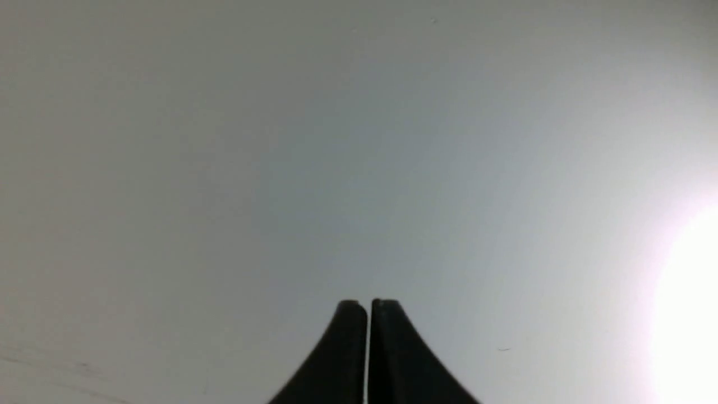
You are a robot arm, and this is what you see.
**What is the distance between point (x=405, y=146) and point (x=341, y=367), measured point to point in inches? Tell me briefly.**
About 9.0 inches apart.

**From this vantage point, how far off is point (x=341, y=367) in inches? Tell me briefly.**
Looks like 3.3 inches.

**How far does the camera sit from point (x=323, y=47) in inches? Tell me briefly.**
Around 11.9 inches.

**Tell me the distance from the viewpoint to point (x=362, y=45). Answer in inches. Tell me briefly.**
Estimated at 12.0 inches.

**Estimate how far from the lens point (x=308, y=76) is. Answer in inches. Tell me briefly.**
Maybe 11.8 inches.

**What's the depth of point (x=364, y=297) in this frame in inches? Tell me briefly.**
11.5 inches.

**Along the viewing direction, how far away is point (x=441, y=60) in inches? Answer in a sentence.**
It's about 12.1 inches away.

